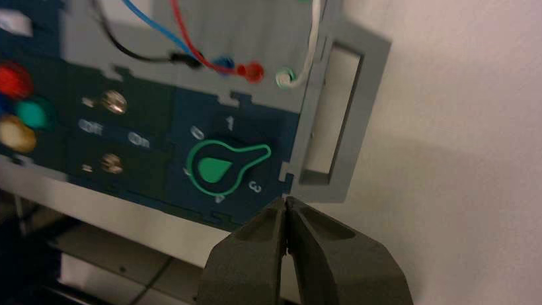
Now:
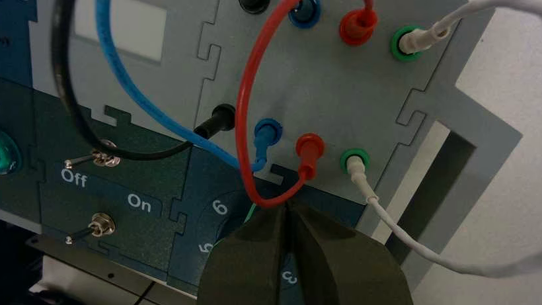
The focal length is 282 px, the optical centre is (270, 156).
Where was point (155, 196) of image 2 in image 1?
[150, 132]
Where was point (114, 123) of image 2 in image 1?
[121, 79]
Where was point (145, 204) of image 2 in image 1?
[142, 140]
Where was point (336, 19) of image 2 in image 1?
out of view
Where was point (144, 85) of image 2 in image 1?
[139, 46]
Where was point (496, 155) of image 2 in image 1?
[379, 59]
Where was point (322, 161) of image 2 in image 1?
[264, 83]
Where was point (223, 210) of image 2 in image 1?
[201, 136]
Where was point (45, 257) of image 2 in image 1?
[64, 257]
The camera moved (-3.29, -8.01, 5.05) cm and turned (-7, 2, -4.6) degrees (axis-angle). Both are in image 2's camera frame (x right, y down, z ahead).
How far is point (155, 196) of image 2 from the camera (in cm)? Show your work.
In image 1: (150, 132)
Lens distortion: small
Without the rotation = (150, 132) rotated by (7, -2, 4.6) degrees = (139, 86)
Parallax in y = 86 - 196 = -110 px
Pixels from centre = 86 - 156 = -70 px
Depth = (focal length · move down - pixels from centre · move ahead) / parallax = (282 · (-8.01) - (-70) · 5.05) / (-110) = (-2258.82 - (-353.5)) / (-110) = -1905.32 / (-110) = 17.3 cm
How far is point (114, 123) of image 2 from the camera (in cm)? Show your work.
In image 1: (121, 79)
Lens distortion: small
Without the rotation = (121, 79) rotated by (7, -2, 4.6) degrees = (110, 25)
Parallax in y = 25 - 123 = -98 px
Pixels from centre = 25 - 156 = -131 px
Depth = (focal length · move down - pixels from centre · move ahead) / parallax = (282 · (-8.01) - (-131) · 5.05) / (-98) = (-2258.82 - (-661.55)) / (-98) = -1597.27 / (-98) = 16.3 cm
